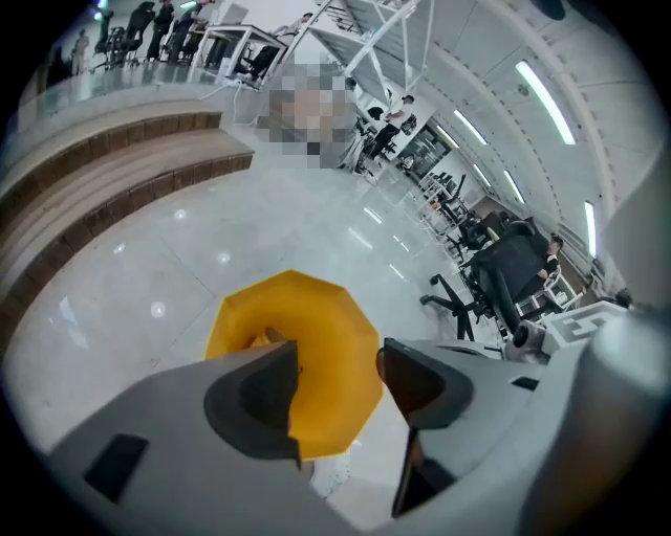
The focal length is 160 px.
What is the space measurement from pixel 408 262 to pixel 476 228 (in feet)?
6.862

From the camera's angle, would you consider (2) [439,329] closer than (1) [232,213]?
No

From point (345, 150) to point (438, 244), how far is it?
1.903m

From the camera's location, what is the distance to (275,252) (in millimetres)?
550

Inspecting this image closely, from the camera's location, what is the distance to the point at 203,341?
0.295 meters

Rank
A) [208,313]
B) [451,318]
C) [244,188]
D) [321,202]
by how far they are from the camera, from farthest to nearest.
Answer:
[451,318] > [321,202] > [244,188] > [208,313]

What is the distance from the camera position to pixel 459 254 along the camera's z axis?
2.622m

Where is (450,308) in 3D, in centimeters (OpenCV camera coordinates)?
(78.3, 29.5, 94.3)

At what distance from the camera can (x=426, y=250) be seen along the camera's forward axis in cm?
159.0

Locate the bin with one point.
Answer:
[325, 366]

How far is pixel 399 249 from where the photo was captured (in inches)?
46.29

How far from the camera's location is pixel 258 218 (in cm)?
58.5

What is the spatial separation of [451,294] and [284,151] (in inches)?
65.82

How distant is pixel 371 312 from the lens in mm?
658

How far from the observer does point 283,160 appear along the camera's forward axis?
0.947 meters

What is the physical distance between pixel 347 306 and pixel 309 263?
1.264ft

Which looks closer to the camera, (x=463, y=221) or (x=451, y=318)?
(x=451, y=318)

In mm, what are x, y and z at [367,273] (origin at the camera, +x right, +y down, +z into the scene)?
(151, 39, 784)
